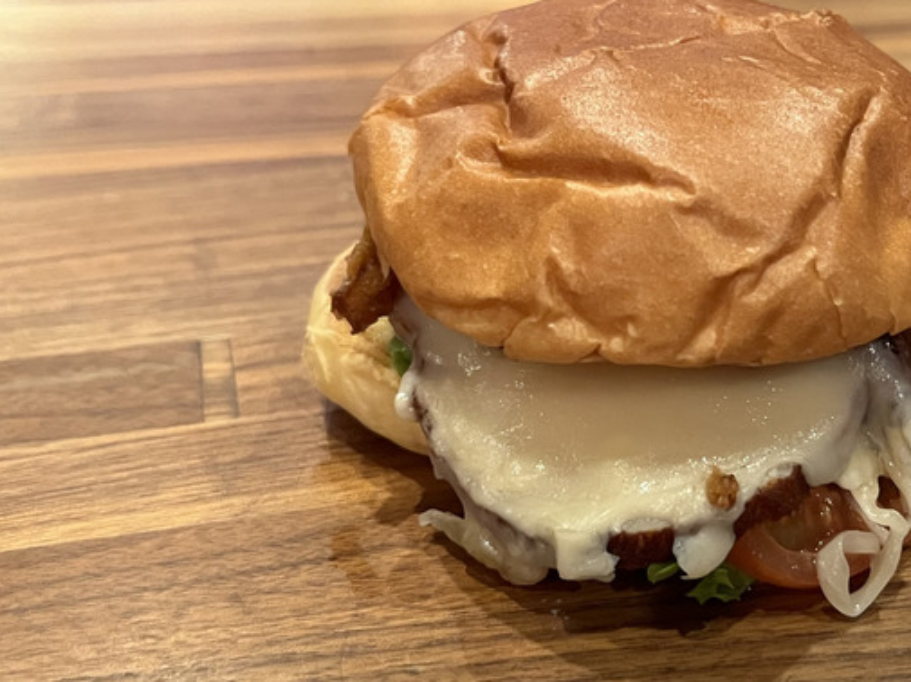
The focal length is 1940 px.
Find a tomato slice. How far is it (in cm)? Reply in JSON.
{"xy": [800, 540], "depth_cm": 33.6}
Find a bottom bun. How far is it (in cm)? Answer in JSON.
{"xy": [356, 365], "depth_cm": 36.7}
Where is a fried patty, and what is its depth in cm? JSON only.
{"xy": [794, 484], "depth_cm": 32.7}
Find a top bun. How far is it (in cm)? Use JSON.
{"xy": [670, 184], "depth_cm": 31.7}
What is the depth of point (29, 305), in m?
0.420
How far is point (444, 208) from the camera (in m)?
0.322
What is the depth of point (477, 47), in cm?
35.6
